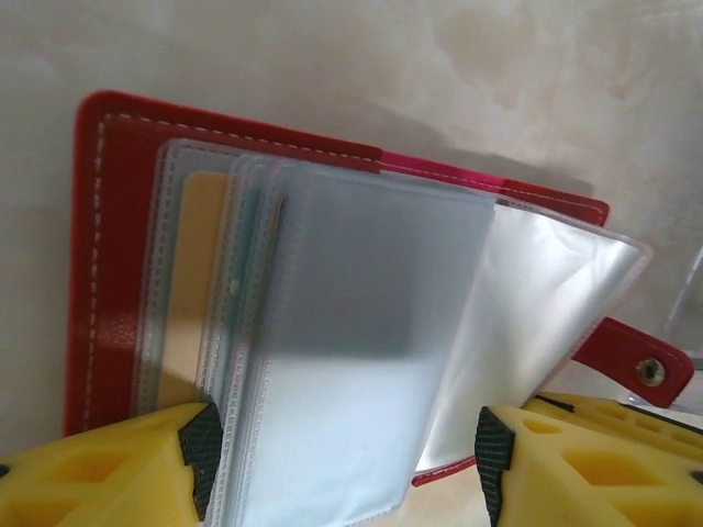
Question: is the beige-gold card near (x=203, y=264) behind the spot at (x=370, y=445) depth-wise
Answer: no

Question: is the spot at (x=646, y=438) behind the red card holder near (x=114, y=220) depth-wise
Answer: yes

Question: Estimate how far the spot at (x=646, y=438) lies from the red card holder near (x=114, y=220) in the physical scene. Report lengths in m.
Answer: They're about 0.173 metres apart.

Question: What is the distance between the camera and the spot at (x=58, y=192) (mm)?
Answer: I'd estimate 74 millimetres.

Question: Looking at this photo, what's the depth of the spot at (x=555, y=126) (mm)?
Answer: Maybe 134 millimetres.

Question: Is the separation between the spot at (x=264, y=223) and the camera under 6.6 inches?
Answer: yes

